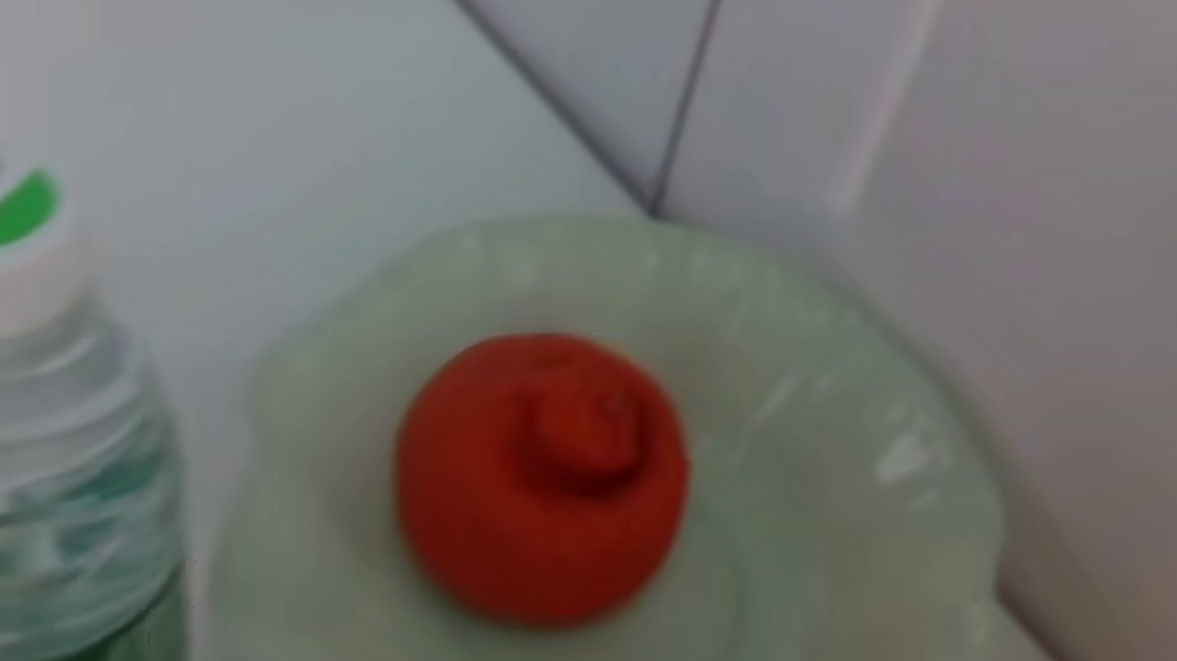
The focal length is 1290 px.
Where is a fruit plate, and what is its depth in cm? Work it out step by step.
Position in the image: (863, 634)
Edges: (242, 509), (998, 509)
Apparent size = 998 - 242 = 756 px
Physical size: about 21.8 cm
Depth = focal length * physical size / apparent size = 1290 * 21.8 / 756 = 37.2 cm
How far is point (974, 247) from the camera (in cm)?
40.3
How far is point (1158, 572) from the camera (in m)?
0.384
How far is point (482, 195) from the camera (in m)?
0.504
